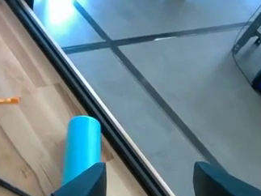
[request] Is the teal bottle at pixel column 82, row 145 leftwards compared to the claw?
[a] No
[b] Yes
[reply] b
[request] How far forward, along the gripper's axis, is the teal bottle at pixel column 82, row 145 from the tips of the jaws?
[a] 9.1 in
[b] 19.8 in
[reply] a
